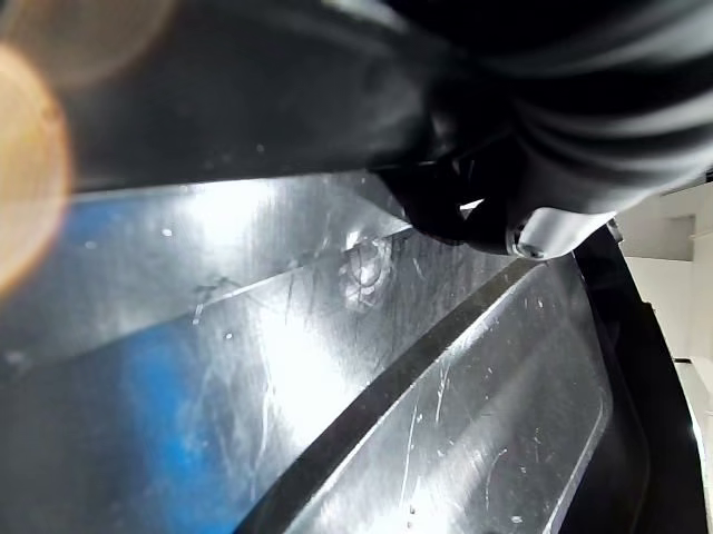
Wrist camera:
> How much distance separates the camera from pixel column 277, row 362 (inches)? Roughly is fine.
3 in
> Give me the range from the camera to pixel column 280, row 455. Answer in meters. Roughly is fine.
0.08 m
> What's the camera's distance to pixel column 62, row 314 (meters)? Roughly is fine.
0.06 m
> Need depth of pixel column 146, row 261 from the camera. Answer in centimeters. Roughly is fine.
6 cm
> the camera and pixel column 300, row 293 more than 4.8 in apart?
no
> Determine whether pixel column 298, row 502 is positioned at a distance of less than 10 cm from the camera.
yes
